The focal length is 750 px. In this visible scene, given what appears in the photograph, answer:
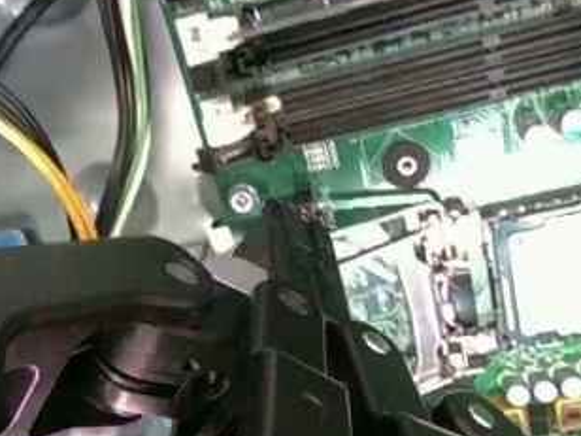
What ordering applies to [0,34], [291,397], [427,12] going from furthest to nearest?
1. [0,34]
2. [427,12]
3. [291,397]

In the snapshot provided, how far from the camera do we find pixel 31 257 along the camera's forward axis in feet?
0.312

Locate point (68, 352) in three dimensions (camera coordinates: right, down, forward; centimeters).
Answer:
(-2.9, 1.8, 9.5)

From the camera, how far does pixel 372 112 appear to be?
0.190 metres

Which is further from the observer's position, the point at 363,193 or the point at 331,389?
the point at 363,193

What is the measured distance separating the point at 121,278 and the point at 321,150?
0.342 feet

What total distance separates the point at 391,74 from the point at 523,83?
0.031 meters

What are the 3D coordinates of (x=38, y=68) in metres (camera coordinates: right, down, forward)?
(-0.068, -0.040, 0.203)

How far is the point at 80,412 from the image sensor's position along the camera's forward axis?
10.4cm

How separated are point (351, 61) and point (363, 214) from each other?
0.132 feet

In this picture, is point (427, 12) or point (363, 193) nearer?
point (427, 12)

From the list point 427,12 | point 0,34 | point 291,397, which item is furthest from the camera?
point 0,34

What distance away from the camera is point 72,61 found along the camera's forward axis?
0.661 ft

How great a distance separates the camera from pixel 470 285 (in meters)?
0.206

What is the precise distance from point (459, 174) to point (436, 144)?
1.0 cm

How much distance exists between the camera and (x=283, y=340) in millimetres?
106

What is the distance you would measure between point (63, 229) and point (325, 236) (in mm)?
99

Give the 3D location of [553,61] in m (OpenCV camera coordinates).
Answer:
(0.061, -0.036, 0.183)

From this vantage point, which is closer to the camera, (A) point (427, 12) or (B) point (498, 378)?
(A) point (427, 12)

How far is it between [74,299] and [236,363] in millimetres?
25

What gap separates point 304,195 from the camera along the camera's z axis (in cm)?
20.2

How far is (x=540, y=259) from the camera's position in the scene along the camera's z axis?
0.199 meters

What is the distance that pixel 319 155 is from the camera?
0.650 feet
